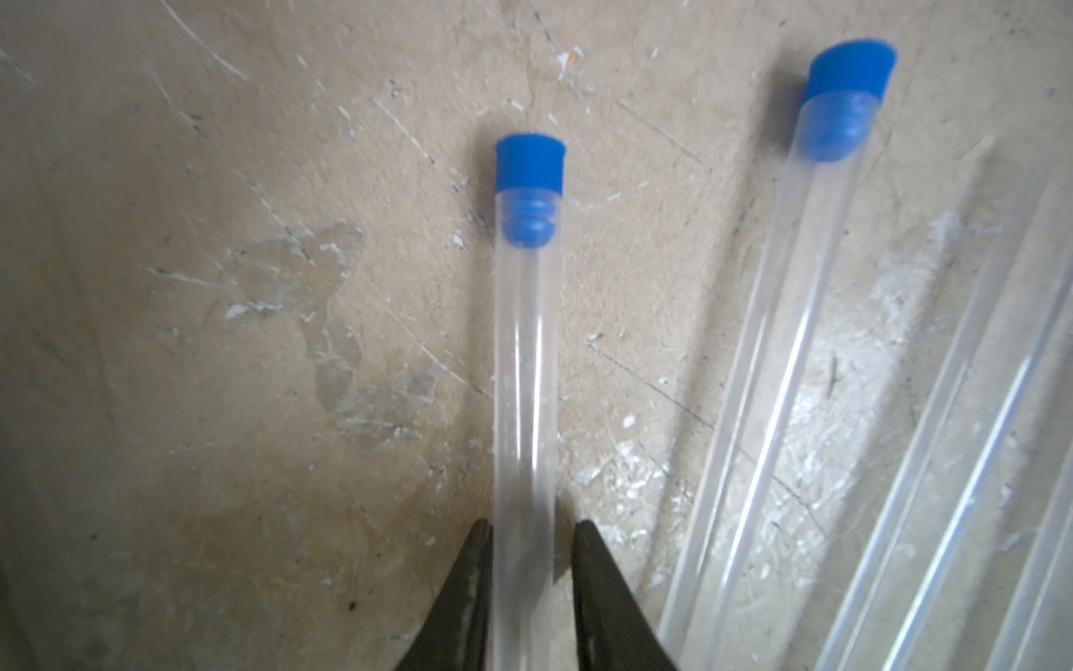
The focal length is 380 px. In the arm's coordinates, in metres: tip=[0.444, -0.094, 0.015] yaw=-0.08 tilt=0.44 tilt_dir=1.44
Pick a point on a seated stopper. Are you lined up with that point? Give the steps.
Seated stopper: at (529, 169)
Going straight down, the gripper lands at: (535, 544)
Offset right in the picture ~ -0.002 m
Offset up in the picture ~ 0.082 m
Picture right, in the arm's axes = (cos(yaw), sin(yaw)) = (cos(-0.08), sin(-0.08)) = (0.997, -0.080)
Picture up, in the arm's axes = (-sin(yaw), cos(yaw)) = (0.080, 0.997)
Move = offset right * picture right + offset up * picture up = -0.002 * (0.997, -0.080) + 0.082 * (0.080, 0.997) = (0.005, 0.082) m
Target = tip + move = (0.444, -0.094) + (0.005, 0.082) = (0.449, -0.012) m
Length of the move = sqrt(0.005**2 + 0.082**2) = 0.082 m
Lined up (within 0.02 m)? 0.082 >= 0.02, so no
